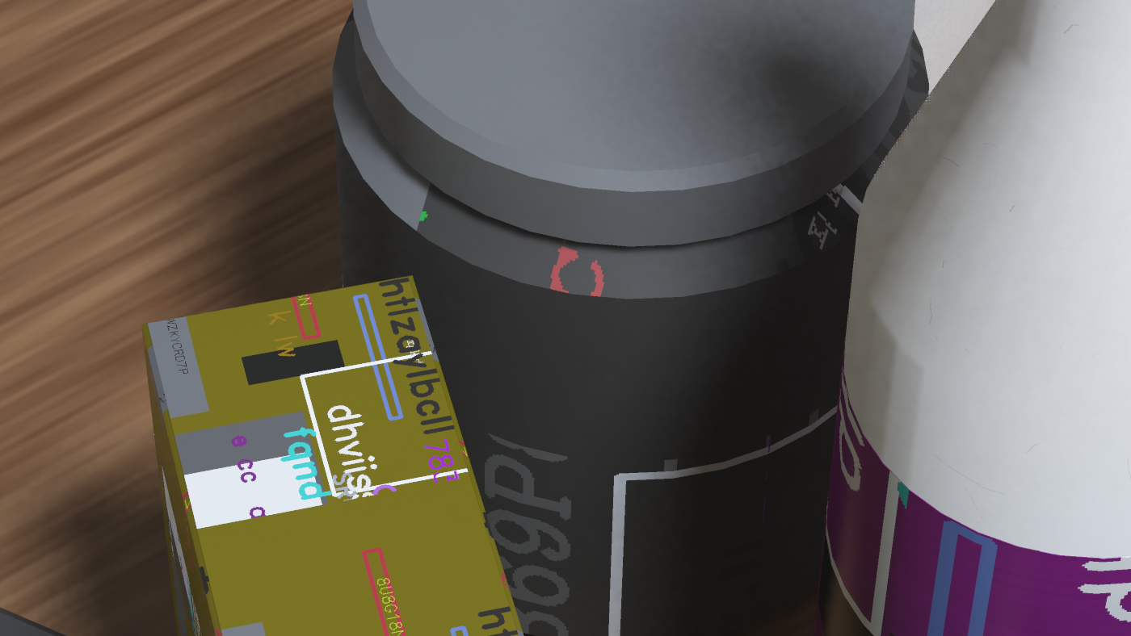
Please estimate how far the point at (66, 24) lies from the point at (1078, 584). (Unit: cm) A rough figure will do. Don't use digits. Twenty-eight centimetres
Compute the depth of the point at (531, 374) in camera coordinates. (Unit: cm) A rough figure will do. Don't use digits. Fifty-two centimetres
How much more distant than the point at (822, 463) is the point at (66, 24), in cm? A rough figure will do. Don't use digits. Twelve centimetres
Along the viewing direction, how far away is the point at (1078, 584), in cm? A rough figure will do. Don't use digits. Forty-four centimetres
